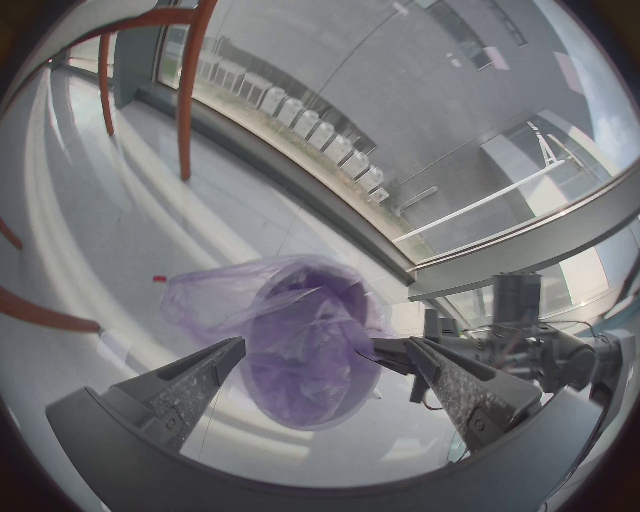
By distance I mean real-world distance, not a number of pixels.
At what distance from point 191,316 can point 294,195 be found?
1.495ft

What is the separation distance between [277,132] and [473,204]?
701mm

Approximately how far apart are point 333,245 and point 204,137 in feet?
1.853

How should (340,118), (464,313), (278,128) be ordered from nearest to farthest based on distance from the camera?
(340,118) → (278,128) → (464,313)

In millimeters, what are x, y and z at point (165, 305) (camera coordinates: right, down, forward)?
(-312, 100, 272)

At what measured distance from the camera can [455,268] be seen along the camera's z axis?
63.2 centimetres

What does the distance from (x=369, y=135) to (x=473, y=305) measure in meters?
1.297

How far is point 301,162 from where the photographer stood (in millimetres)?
531

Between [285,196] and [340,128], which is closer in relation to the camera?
[340,128]

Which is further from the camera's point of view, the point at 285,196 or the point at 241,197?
the point at 285,196

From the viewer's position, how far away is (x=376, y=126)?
38.3 cm

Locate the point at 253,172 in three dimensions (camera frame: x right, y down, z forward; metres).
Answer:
(-0.209, -0.262, 0.494)

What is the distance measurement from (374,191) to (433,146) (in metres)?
0.232

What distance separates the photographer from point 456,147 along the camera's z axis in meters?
0.347

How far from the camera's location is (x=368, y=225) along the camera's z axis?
2.165ft

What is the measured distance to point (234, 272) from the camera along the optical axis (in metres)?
0.378

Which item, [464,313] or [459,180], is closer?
[459,180]

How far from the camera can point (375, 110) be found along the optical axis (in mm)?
351

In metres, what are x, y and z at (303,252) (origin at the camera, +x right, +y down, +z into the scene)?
(-0.048, -0.012, 0.515)

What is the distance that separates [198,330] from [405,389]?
32.00 inches

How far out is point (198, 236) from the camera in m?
0.352

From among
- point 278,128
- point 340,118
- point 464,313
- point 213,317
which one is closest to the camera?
point 213,317

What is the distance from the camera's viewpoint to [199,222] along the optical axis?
361mm
